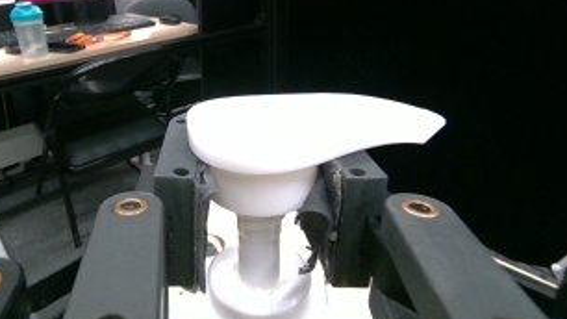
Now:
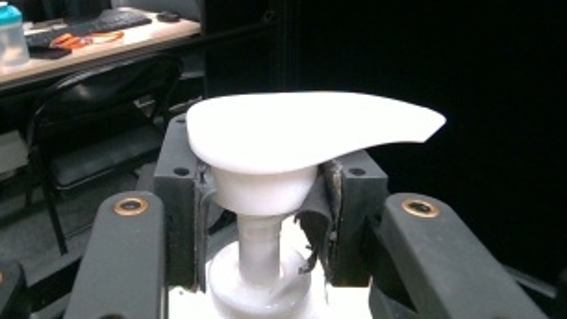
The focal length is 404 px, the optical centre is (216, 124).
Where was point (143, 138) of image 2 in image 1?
[148, 126]
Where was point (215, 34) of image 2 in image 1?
[212, 33]
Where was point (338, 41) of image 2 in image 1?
[322, 40]
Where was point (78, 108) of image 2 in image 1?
[92, 95]
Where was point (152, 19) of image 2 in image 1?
[156, 21]
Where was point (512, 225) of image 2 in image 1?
[476, 199]
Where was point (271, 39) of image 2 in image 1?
[263, 39]
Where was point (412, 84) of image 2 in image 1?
[387, 76]
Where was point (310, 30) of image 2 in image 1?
[298, 31]
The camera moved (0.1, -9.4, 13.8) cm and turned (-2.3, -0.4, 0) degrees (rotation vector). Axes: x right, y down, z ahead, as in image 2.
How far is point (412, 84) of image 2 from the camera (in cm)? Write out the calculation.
Same point in image 1: (387, 76)
Lens distortion: small
Without the rotation = (387, 76) rotated by (2.3, 0.4, 0) degrees = (391, 59)
Shift in y = 59 - 84 = -25 px
Pixels from centre = 59 - 124 = -65 px
Depth = (focal length * move down - pixels from centre * move ahead) / shift = (404 * (-9.4) - (-65) * 13.8) / (-25) = (-3797.6 - (-897)) / (-25) = -2900.6 / (-25) = 116.0 cm
